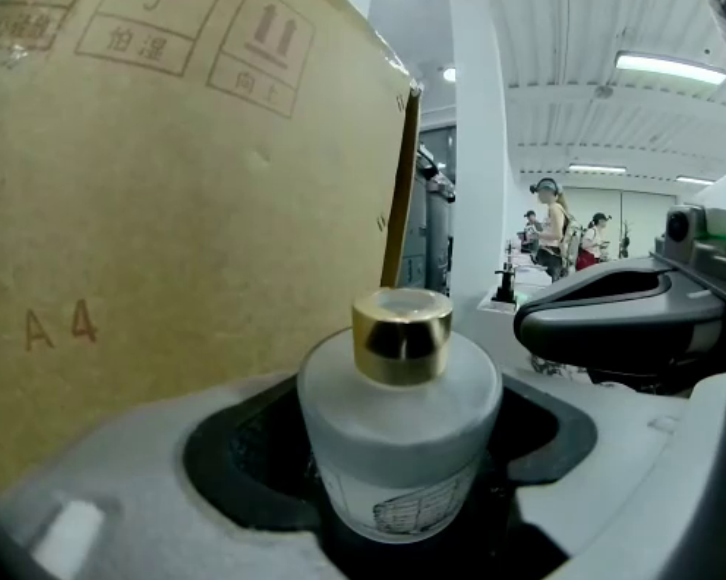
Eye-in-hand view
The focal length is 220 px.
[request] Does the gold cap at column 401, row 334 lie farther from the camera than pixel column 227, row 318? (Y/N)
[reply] N.
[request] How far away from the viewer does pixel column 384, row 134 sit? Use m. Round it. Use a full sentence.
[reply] Pixel column 384, row 134 lies at roughly 0.17m from the camera.
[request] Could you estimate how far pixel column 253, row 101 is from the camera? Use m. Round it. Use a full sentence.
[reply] The scene depth at pixel column 253, row 101 is 0.08m.
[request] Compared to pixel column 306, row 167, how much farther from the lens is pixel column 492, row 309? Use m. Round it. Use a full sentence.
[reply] The camera's distance to pixel column 492, row 309 is greater than its distance to pixel column 306, row 167 by 0.38m.
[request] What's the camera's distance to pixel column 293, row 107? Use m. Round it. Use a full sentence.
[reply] The estimated depth of pixel column 293, row 107 from the camera is 0.10m.
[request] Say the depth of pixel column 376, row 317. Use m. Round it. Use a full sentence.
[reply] Looking through the camera, pixel column 376, row 317 is about 0.07m away.
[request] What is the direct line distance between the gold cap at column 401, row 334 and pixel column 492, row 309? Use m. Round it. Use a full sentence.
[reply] Going straight from the gold cap at column 401, row 334 to pixel column 492, row 309 covers 0.53m.
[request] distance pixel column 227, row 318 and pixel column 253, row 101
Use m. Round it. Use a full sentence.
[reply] Measured point to point, pixel column 227, row 318 and pixel column 253, row 101 are 0.11m apart.
